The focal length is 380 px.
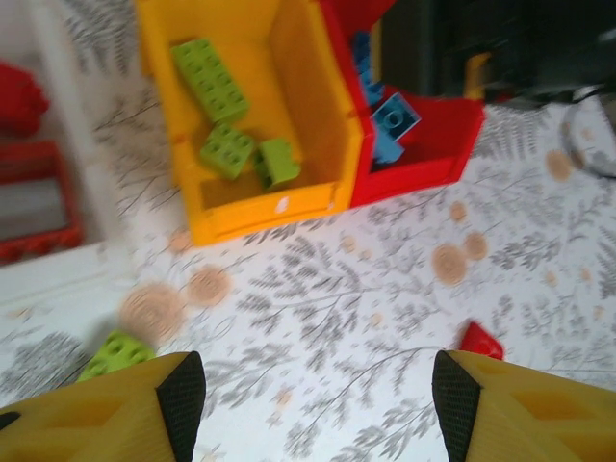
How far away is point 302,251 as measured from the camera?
0.997 ft

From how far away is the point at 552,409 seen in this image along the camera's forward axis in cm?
6.9

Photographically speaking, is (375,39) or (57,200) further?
(57,200)

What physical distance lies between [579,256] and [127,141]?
0.478 m

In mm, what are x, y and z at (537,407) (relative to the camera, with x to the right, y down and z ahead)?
(43, 33, 70)

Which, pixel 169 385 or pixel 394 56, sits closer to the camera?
pixel 169 385

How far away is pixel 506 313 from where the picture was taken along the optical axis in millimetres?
370

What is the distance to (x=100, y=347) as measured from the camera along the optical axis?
23.9 cm

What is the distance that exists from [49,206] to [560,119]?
1.792 ft

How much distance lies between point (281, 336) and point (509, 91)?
21.6cm

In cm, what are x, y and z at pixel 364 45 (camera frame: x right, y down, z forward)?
(4.7, -16.6, 33.3)

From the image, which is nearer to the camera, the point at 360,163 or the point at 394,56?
the point at 394,56

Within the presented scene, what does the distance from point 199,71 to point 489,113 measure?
31.7 cm

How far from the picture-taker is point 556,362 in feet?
1.251

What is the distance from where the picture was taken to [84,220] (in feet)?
0.756

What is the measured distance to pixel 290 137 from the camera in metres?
0.317

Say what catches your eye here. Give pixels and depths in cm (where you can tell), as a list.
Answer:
- orange-yellow bin [261,217]: 25.9 cm
- green brick [116,351]: 22.6 cm
- white bin [67,144]

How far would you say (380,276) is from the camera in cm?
32.5
